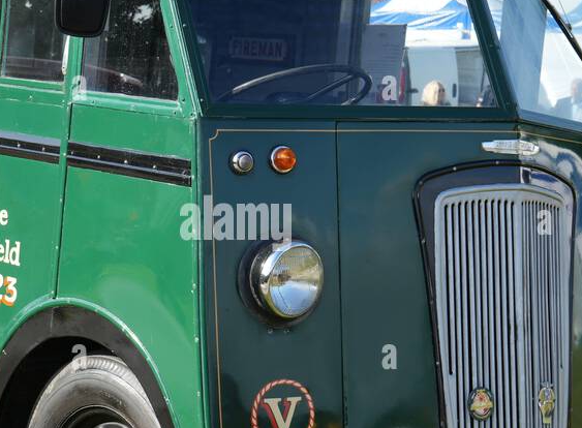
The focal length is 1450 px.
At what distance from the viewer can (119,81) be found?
4769mm

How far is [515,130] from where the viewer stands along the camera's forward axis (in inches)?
196

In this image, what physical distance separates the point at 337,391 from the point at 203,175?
31.4 inches

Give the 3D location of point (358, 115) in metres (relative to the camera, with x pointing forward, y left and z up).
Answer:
(4.69, -0.22, 0.32)

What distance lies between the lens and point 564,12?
5.73 metres

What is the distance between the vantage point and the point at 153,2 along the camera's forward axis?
4.66 meters

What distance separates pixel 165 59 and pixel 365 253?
88cm

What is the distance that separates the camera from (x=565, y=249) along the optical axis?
5.08 m

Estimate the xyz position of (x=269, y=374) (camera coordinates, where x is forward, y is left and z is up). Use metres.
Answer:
(4.41, 0.07, -0.49)

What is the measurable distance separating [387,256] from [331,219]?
23cm

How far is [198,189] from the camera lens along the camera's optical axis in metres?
4.39

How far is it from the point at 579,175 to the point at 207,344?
5.37 ft

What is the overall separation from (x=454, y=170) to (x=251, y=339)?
36.7 inches

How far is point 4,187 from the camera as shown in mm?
5214

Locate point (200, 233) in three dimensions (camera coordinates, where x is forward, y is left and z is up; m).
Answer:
(4.37, 0.28, -0.06)

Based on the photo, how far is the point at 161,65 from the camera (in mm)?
4620

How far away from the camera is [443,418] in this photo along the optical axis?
469cm

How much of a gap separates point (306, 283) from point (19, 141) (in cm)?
133
